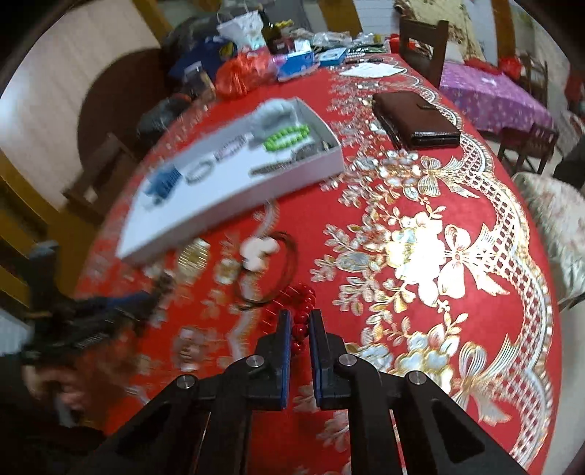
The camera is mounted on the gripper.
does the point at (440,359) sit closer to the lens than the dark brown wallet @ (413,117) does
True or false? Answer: true
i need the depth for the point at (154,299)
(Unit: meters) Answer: About 0.227 meters from the camera.
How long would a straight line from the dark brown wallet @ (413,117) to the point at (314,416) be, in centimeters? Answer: 35.0 centimeters
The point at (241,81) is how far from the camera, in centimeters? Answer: Somewhere near 51.4 centimeters.
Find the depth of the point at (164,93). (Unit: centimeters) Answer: About 94.9 centimeters from the camera.
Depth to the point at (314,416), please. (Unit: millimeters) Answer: Looks like 131 millimeters.
